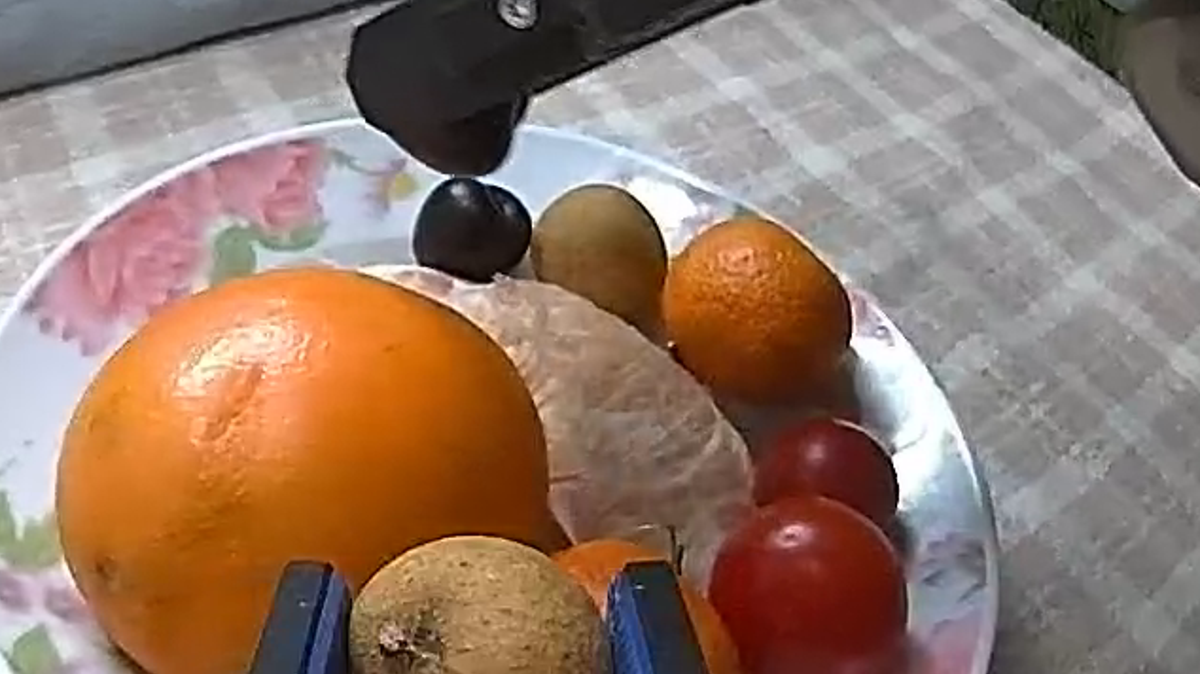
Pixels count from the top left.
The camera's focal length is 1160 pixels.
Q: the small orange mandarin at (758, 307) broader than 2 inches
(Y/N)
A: N
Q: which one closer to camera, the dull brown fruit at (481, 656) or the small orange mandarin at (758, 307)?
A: That's the dull brown fruit.
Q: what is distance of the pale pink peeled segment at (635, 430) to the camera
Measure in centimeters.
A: I'd say 20.1 centimeters.
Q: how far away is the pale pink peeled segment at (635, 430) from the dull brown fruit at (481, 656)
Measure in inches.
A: It's about 3.5 inches.
